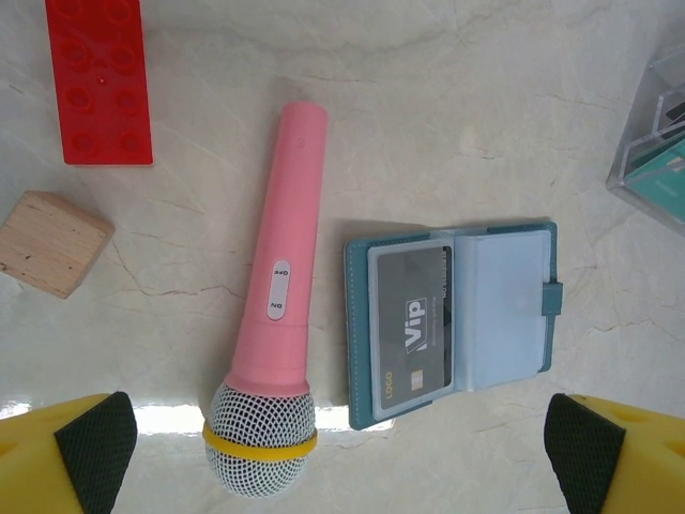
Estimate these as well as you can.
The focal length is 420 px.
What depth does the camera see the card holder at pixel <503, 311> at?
0.258 m
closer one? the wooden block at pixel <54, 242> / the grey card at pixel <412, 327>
the wooden block
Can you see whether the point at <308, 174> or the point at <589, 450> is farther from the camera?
the point at <308, 174>
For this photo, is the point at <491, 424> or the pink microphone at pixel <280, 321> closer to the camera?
the pink microphone at pixel <280, 321>
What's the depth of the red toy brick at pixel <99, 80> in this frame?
0.158 m
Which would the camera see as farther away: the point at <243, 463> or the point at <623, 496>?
the point at <243, 463>
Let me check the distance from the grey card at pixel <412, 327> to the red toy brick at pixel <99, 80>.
0.185 m
